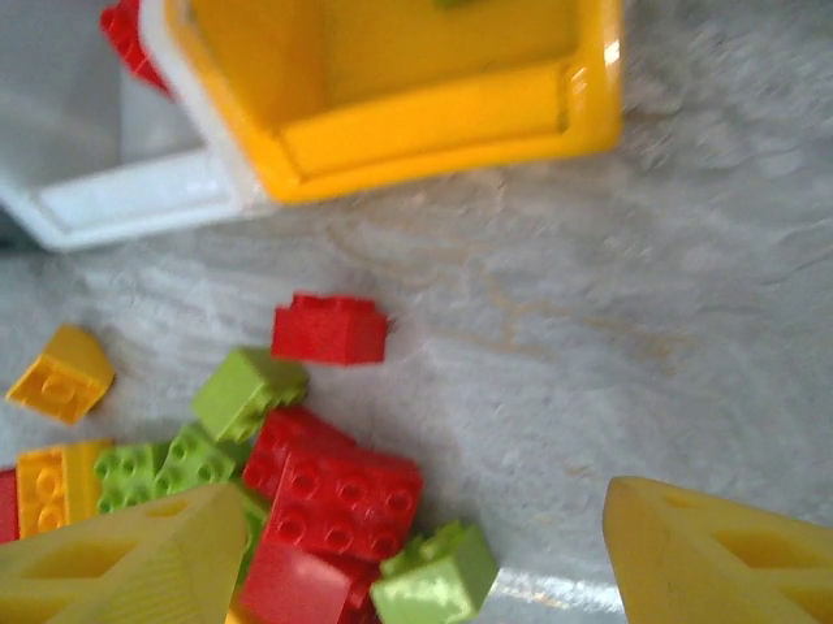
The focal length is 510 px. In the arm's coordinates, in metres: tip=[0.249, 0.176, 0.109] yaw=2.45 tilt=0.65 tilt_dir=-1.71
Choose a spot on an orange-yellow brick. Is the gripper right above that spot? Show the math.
Orange-yellow brick: pixel (70, 376)
Where the gripper would land: (522, 435)
Error right in the image ≈ -0.204 m
Error up in the image ≈ 0.023 m
Image right, in the arm's axes = (cos(yaw), sin(yaw)) = (cos(2.45), sin(2.45)) = (-0.770, 0.638)
Image up, in the arm's axes = (-sin(yaw), cos(yaw)) = (-0.638, -0.770)
Move = error right · image right + error up · image up = -0.204 · (-0.770, 0.638) + 0.023 · (-0.638, -0.770) = (0.142, -0.148) m
Goal = tip + move = (0.249, 0.176) + (0.142, -0.148) = (0.391, 0.028) m
Distance to move = √(0.142² + (-0.148)²) = 0.205 m
Lined up (within 0.02 m)? 0.205 ≥ 0.02, so no
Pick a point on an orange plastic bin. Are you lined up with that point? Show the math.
Orange plastic bin: pixel (400, 120)
Where the gripper would land: (522, 435)
Error right in the image ≈ -0.025 m
Error up in the image ≈ 0.101 m
Image right, in the arm's axes = (cos(yaw), sin(yaw)) = (cos(2.45), sin(2.45)) = (-0.770, 0.638)
Image up, in the arm's axes = (-sin(yaw), cos(yaw)) = (-0.638, -0.770)
Move = error right · image right + error up · image up = -0.025 · (-0.770, 0.638) + 0.101 · (-0.638, -0.770) = (-0.045, -0.094) m
Goal = tip + move = (0.249, 0.176) + (-0.045, -0.094) = (0.204, 0.082) m
Distance to move = √((-0.045)² + (-0.094)²) = 0.104 m
Lined up (within 0.02 m)? 0.104 ≥ 0.02, so no
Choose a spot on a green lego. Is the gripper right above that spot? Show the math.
Green lego: pixel (253, 382)
Where the gripper would land: (522, 435)
Error right in the image ≈ -0.090 m
Error up in the image ≈ 0.020 m
Image right, in the arm's axes = (cos(yaw), sin(yaw)) = (cos(2.45), sin(2.45)) = (-0.770, 0.638)
Image up, in the arm's axes = (-sin(yaw), cos(yaw)) = (-0.638, -0.770)
Move = error right · image right + error up · image up = -0.090 · (-0.770, 0.638) + 0.020 · (-0.638, -0.770) = (0.057, -0.073) m
Goal = tip + move = (0.249, 0.176) + (0.057, -0.073) = (0.306, 0.103) m
Distance to move = √(0.057² + (-0.073)²) = 0.093 m
Lined up (within 0.02 m)? 0.093 ≥ 0.02, so no
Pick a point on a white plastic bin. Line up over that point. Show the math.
White plastic bin: pixel (102, 126)
Where the gripper would land: (522, 435)
Error right in the image ≈ -0.194 m
Error up in the image ≈ 0.145 m
Image right, in the arm's axes = (cos(yaw), sin(yaw)) = (cos(2.45), sin(2.45)) = (-0.770, 0.638)
Image up, in the arm's axes = (-sin(yaw), cos(yaw)) = (-0.638, -0.770)
Move = error right · image right + error up · image up = -0.194 · (-0.770, 0.638) + 0.145 · (-0.638, -0.770) = (0.057, -0.235) m
Goal = tip + move = (0.249, 0.176) + (0.057, -0.235) = (0.306, -0.059) m
Distance to move = √(0.057² + (-0.235)²) = 0.242 m
Lined up already (within 0.02 m)? 0.242 ≥ 0.02, so no
